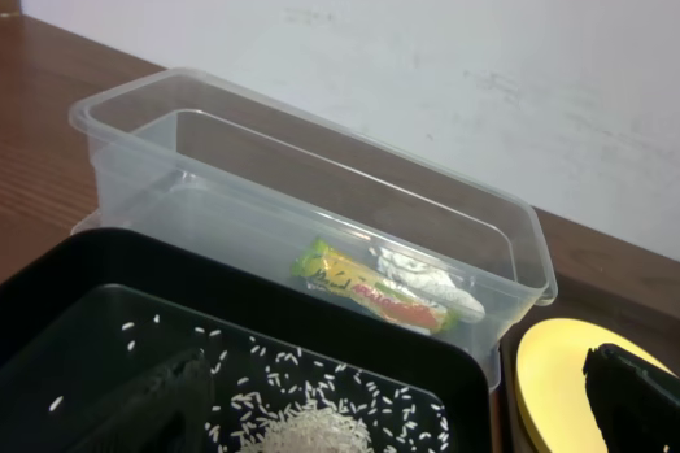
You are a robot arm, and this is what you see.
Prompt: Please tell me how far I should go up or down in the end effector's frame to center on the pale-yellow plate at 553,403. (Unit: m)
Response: down by 0.194

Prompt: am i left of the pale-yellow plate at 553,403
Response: Yes.

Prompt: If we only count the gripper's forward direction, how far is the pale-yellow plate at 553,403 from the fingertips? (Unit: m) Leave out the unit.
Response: 0.155

